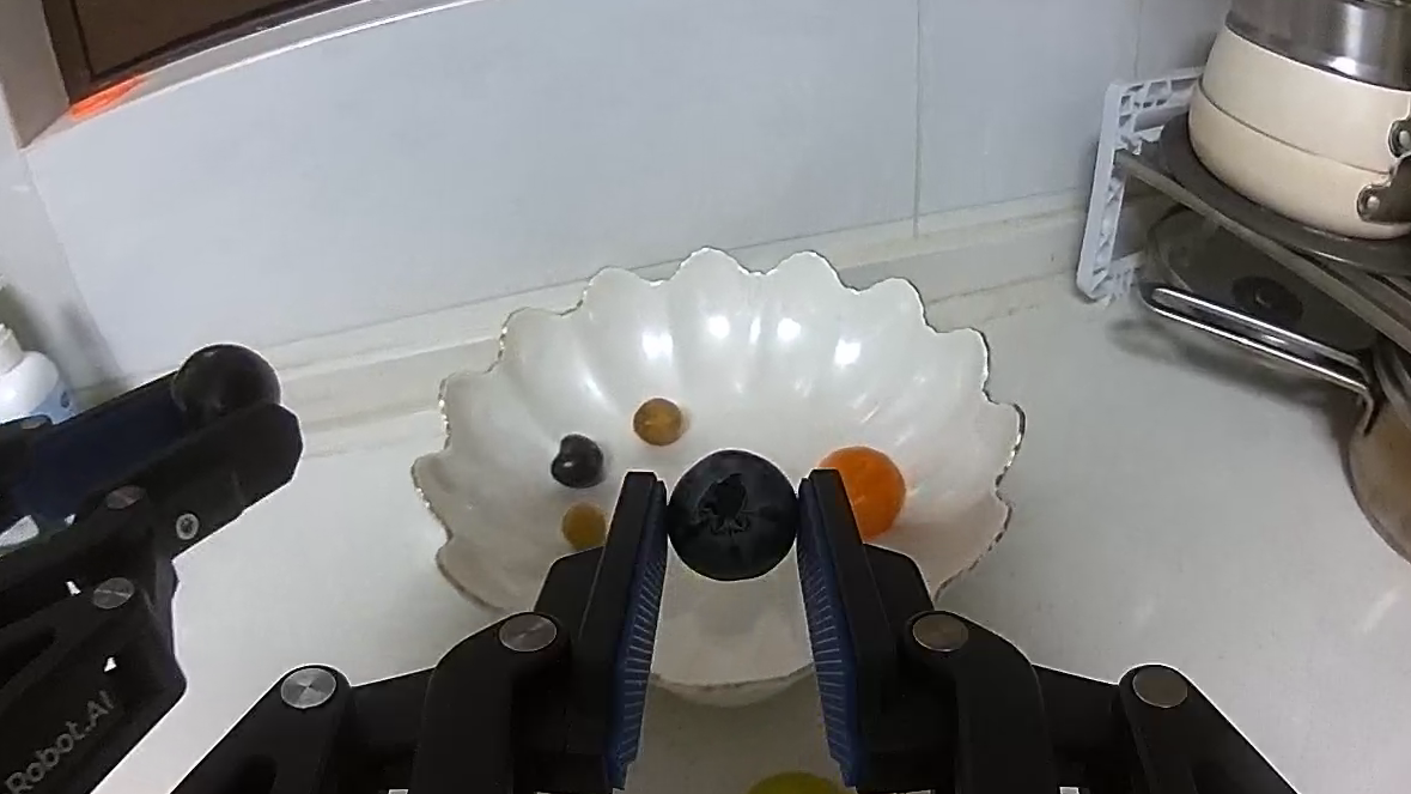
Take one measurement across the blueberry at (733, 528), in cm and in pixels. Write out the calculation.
True size ≈ 2.2 cm
Edge pixels: (733, 449), (733, 581)
Apparent size = 581 - 449 = 132 px
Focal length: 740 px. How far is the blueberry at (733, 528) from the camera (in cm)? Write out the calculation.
Distance = focal length * true size / apparent size = 740 * 2.2 / 132 = 12.3 cm
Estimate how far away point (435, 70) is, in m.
0.37
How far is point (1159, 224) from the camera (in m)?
0.47
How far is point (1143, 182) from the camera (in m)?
0.45
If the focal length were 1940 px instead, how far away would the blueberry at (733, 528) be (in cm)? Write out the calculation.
Distance = focal length * true size / apparent size = 1940 * 2.2 / 132 = 32.3 cm
